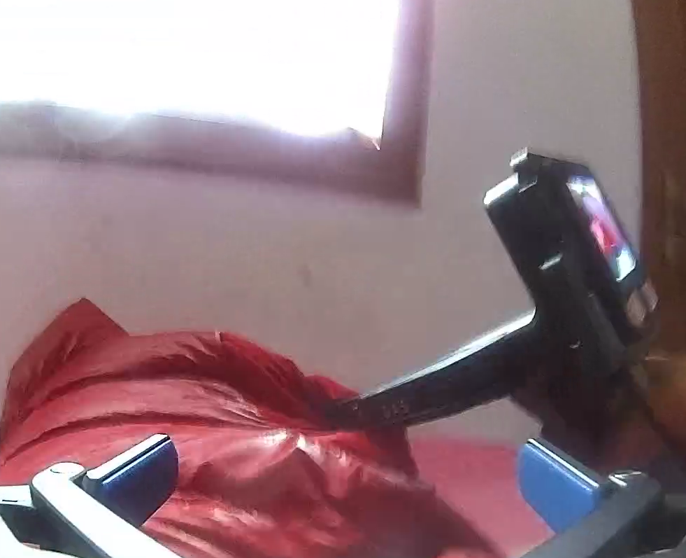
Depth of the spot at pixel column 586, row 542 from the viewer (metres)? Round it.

Around 0.06 metres.

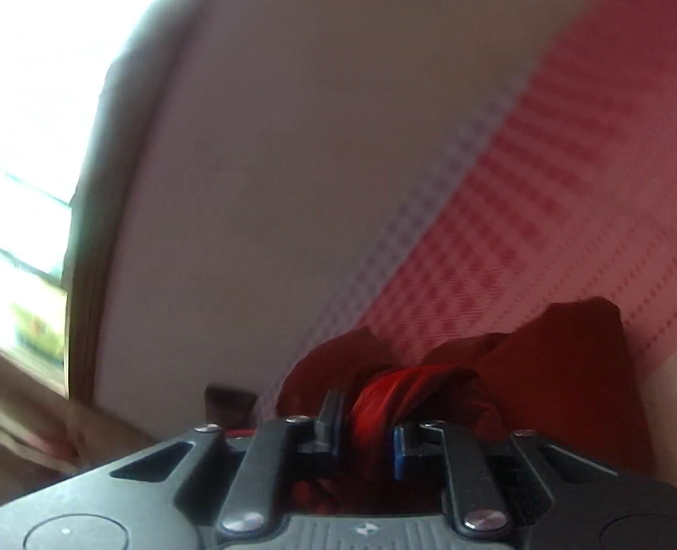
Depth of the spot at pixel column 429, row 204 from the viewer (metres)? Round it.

Around 0.44 metres.

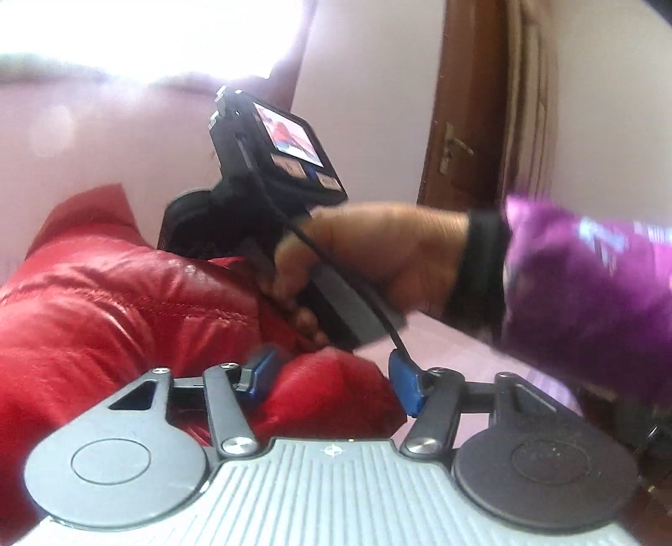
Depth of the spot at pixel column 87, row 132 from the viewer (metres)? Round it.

Around 0.37 metres.

